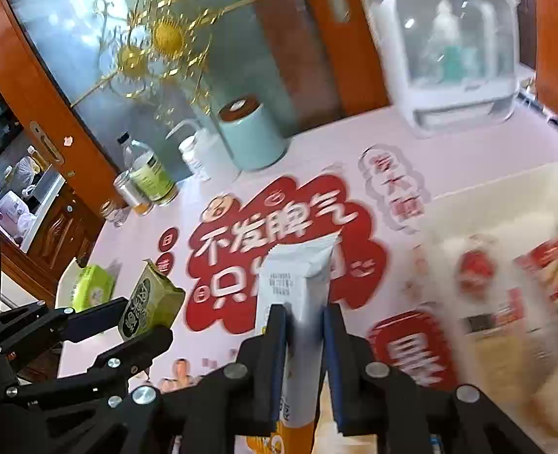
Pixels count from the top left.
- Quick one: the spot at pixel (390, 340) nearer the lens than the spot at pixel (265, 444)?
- no
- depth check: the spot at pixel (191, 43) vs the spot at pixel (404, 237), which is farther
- That would be the spot at pixel (191, 43).
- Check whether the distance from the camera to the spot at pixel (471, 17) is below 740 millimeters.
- yes
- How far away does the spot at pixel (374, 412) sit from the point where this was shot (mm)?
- 65 millimeters, roughly.
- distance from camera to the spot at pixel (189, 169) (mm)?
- 695 millimeters, roughly.
